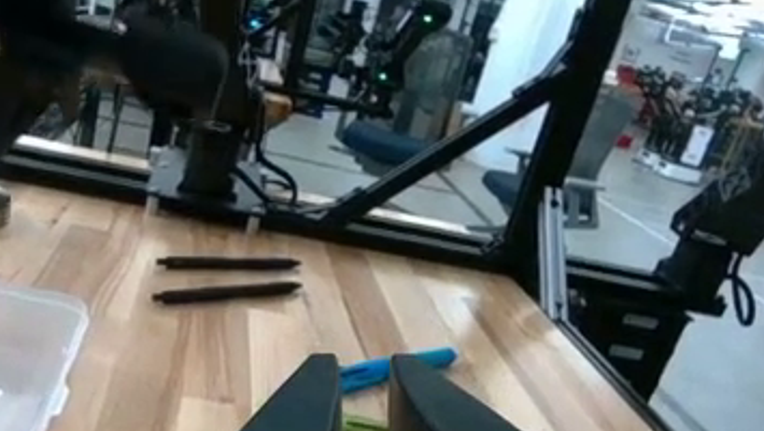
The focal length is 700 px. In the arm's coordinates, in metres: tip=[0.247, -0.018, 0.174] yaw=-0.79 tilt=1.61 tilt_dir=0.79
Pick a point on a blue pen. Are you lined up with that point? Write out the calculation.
Blue pen: pixel (369, 373)
Going straight down, the gripper lands: below the picture
Error right in the picture ~ 0.066 m
Error up in the picture ~ 0.356 m
Picture right, in the arm's axes = (cos(yaw), sin(yaw)) = (cos(-0.79), sin(-0.79)) = (0.704, -0.710)
Picture up, in the arm's axes = (-sin(yaw), cos(yaw)) = (0.710, 0.704)
Move = error right * picture right + error up * picture up = 0.066 * (0.704, -0.710) + 0.356 * (0.710, 0.704) = (0.299, 0.204) m
Goal = tip + move = (0.247, -0.018) + (0.299, 0.204) = (0.546, 0.186) m
Length of the move = sqrt(0.299**2 + 0.204**2) = 0.362 m
Lined up (within 0.02 m)? 0.362 >= 0.02, so no
